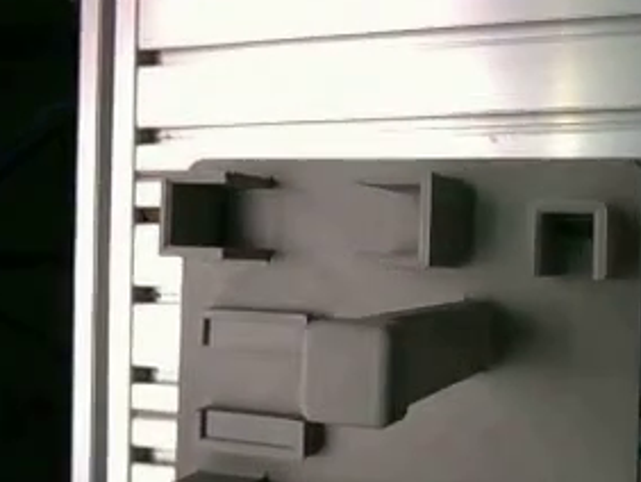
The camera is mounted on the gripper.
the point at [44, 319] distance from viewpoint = 165.8 centimeters
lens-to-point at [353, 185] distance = 37.2 centimeters
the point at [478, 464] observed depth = 33.9 centimeters
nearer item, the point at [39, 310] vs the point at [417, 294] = the point at [417, 294]
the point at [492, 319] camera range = 34.0 centimeters
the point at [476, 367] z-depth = 32.0 centimeters
